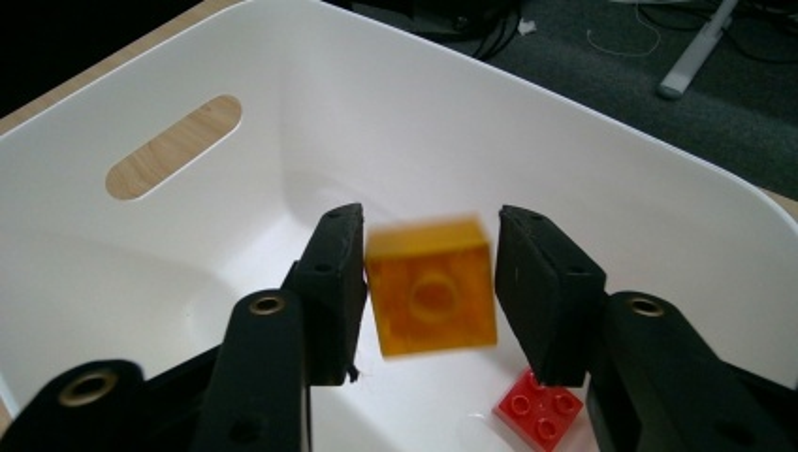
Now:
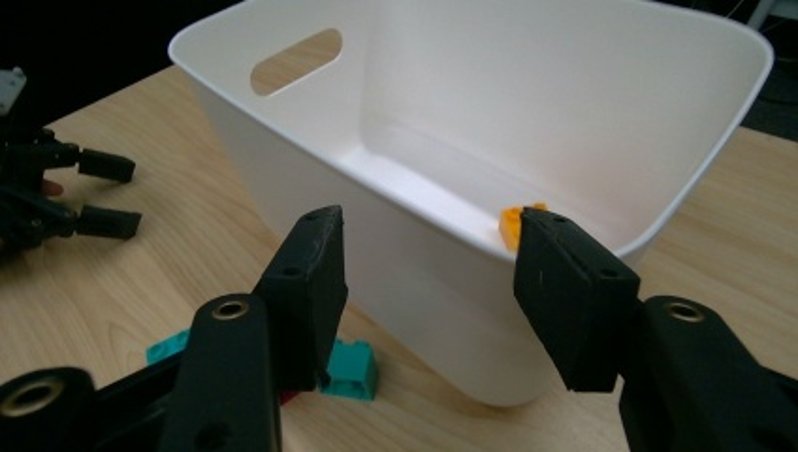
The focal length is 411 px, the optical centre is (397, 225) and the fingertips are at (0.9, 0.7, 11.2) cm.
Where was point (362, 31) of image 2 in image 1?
[268, 89]
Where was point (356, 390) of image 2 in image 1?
out of view
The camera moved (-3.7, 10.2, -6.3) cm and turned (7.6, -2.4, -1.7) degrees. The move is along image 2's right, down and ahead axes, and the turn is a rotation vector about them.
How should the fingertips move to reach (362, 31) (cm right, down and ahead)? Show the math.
Same point in image 1: (268, 89)
Lens distortion: small
Without the rotation = (268, 89) rotated by (-7.6, 2.4, 1.7) degrees = (294, 145)
Shift in y = 145 - 31 = 114 px
Pixels from centre = 145 - 225 = -80 px
Depth = (focal length × move down - pixels from centre × move ahead) / shift = (411 × 10.2 - (-80) × (-6.3)) / 114 = (4192.2 - 504) / 114 = 3688.2 / 114 = 32.4 cm
Right of the camera ≈ -2.8 cm
Down from the camera ≈ -15.5 cm
From the fingertips = (right, down, depth) - fingertips = (-2.8, -15.5, 32.4) - (0.9, 0.7, 11.2) = (-3.7, -16.2, 21.2) cm
Would the fingertips close on that exact spot? no
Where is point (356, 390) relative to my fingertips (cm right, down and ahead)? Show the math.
Same point in image 1: out of view, so can't triangulate
Depth ≈ 22.9 cm
Right of the camera = (x - centre x) × depth / focal length = (356 - 397) × 22.9 / 411 = -2.3 cm
Down from the camera = (y - centre y) × depth / focal length = (390 - 225) × 22.9 / 411 = 9.2 cm
From the fingertips = (right, down, depth) - fingertips = (-2.3, 9.2, 22.9) - (0.9, 0.7, 11.2) = (-3.2, 8.5, 11.7) cm
Would the fingertips close on that exact spot? no
